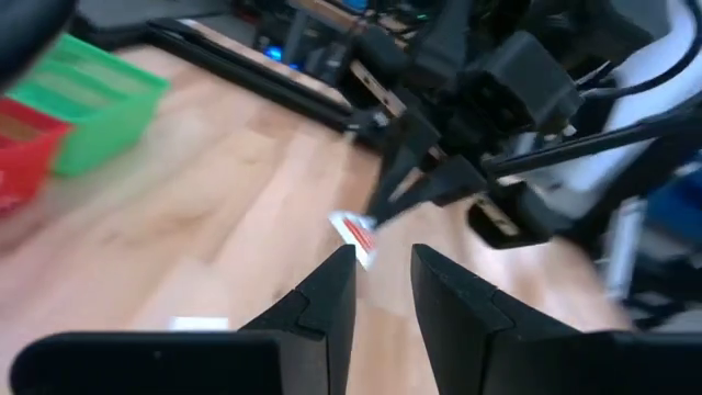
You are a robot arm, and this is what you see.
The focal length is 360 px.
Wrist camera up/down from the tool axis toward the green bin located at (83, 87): Up.
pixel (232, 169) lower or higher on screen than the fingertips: Higher.
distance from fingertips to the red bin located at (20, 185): 231 millimeters.
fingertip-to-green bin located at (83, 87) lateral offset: Left by 251 millimeters.
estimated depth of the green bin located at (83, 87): 314 millimeters.
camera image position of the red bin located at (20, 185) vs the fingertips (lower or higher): Higher.
